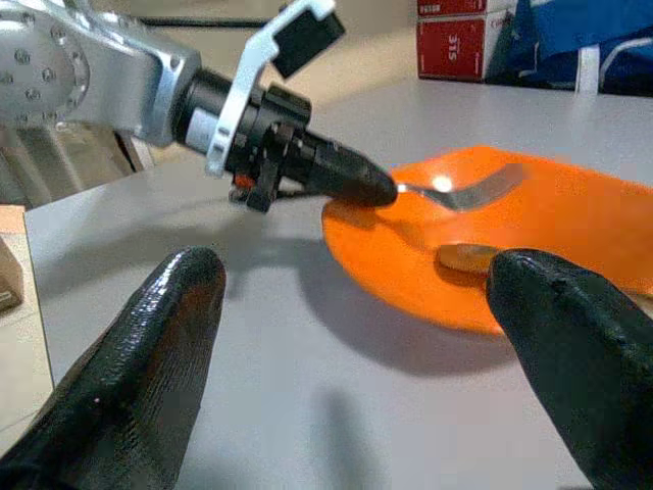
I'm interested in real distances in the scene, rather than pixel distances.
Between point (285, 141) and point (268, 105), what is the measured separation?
2.5cm

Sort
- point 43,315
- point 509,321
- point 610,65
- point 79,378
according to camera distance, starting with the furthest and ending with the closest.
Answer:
point 610,65, point 43,315, point 509,321, point 79,378

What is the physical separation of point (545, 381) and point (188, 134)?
0.214 m

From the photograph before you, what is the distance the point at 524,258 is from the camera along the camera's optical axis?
3.43 inches

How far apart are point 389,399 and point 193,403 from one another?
152 millimetres

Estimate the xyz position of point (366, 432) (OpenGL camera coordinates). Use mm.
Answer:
(20, -92, -199)

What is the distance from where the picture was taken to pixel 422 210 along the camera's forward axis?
31.2 cm

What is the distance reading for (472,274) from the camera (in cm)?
27.4

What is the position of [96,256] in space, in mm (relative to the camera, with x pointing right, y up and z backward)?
(-218, -15, -393)

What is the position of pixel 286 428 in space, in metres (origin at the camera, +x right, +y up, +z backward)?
(-0.020, -0.094, -0.207)

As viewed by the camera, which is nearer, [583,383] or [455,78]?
[583,383]

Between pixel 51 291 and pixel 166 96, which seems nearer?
pixel 166 96

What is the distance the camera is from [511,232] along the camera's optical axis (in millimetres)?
291

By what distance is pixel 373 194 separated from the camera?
0.830ft

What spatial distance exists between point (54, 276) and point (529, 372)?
40.7cm

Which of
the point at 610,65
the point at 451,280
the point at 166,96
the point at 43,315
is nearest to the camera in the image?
the point at 166,96

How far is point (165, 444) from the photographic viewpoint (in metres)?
0.069

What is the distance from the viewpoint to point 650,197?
231 mm

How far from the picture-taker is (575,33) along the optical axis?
569 millimetres

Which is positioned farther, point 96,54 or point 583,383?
point 96,54

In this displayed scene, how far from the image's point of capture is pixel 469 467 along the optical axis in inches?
6.95

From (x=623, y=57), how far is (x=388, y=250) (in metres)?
0.497

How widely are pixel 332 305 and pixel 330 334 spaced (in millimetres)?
26
